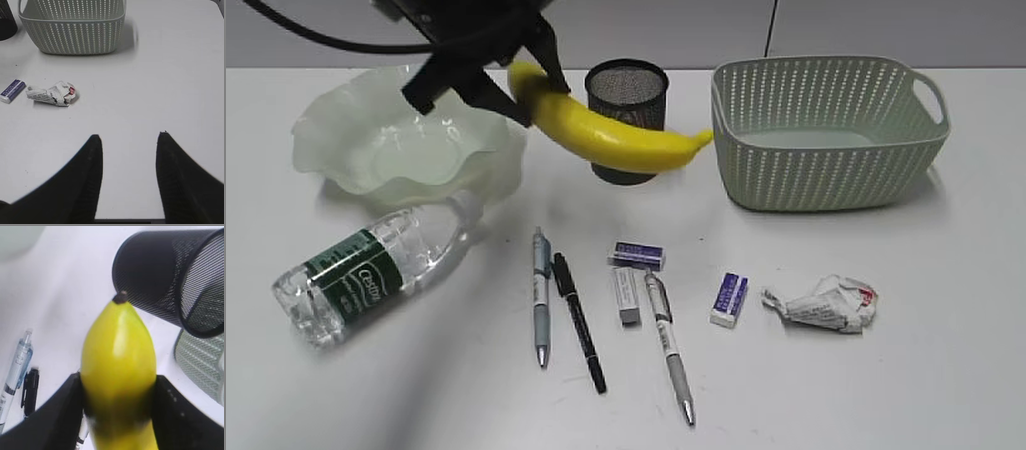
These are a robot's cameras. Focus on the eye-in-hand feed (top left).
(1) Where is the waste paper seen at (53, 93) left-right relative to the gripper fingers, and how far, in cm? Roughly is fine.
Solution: 13 left
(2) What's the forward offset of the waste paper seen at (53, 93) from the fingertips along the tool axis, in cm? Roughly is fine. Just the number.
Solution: 28
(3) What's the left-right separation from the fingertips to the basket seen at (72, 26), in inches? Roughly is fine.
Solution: 4 left
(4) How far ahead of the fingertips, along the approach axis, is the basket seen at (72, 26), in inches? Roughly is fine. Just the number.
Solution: 14
